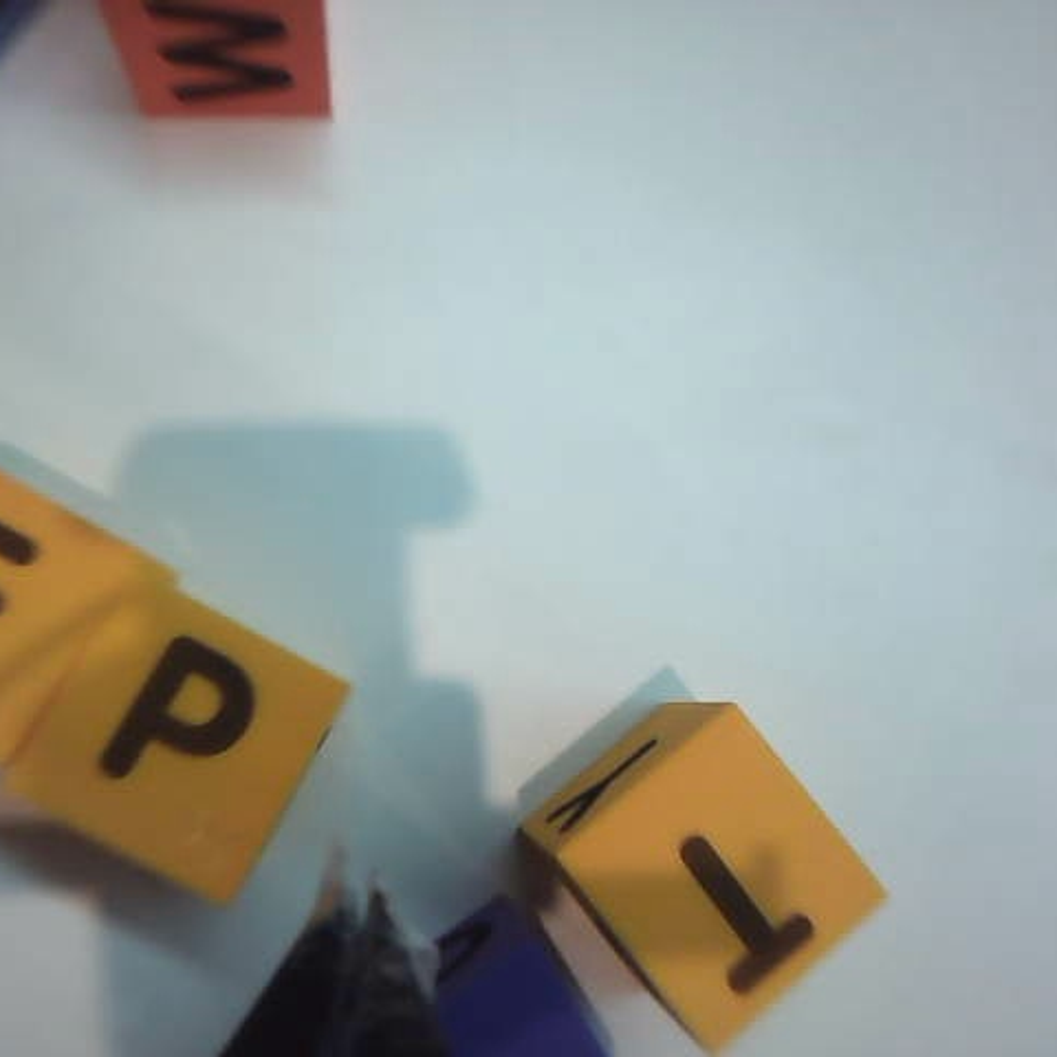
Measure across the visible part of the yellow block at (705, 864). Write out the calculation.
Physical size ≈ 5.0 cm
Edge pixels: (614, 939), (802, 786)
Apparent size = √((802 − 614)² + (939 − 786)²) = 242 px
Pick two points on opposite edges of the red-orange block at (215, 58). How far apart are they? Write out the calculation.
Physical size ≈ 4.9 cm
Edge pixels: (122, 58), (327, 58)
Apparent size = 327 − 122 = 205 px
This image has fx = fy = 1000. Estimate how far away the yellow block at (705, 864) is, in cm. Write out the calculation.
Depth = focal length × physical size / apparent size = 1000 × 5.0 / 242 = 20.7 cm
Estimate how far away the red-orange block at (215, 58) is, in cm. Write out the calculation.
Depth = focal length × physical size / apparent size = 1000 × 4.9 / 205 = 23.9 cm
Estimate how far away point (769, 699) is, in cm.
26.1
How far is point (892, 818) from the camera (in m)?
0.260
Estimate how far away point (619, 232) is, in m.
0.275
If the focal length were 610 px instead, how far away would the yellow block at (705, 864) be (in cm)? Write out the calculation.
Depth = focal length × physical size / apparent size = 610 × 5.0 / 242 = 12.6 cm
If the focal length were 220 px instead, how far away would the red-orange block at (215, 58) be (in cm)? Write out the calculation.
Depth = focal length × physical size / apparent size = 220 × 4.9 / 205 = 5.3 cm
